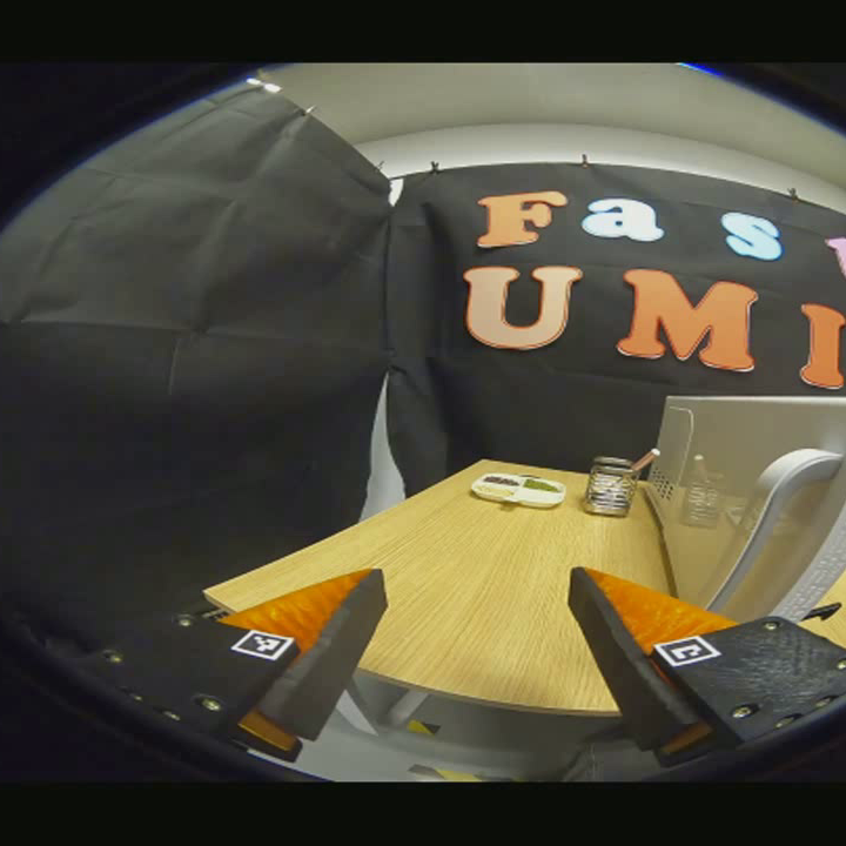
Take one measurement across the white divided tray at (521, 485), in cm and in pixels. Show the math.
Real size: about 17.2 cm
Edge pixels: (472, 483), (564, 496)
Apparent size = sqrt((564 - 472)^2 + (496 - 483)^2) = 93 px
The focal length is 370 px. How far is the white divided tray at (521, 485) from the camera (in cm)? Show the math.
Depth = focal length * real size / apparent size = 370 * 17.2 / 93 = 68.4 cm
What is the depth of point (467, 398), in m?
1.063
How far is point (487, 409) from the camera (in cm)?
104.2
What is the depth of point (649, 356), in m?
0.867
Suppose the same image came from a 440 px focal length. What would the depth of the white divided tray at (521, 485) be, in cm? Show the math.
Depth = focal length * real size / apparent size = 440 * 17.2 / 93 = 81.4 cm
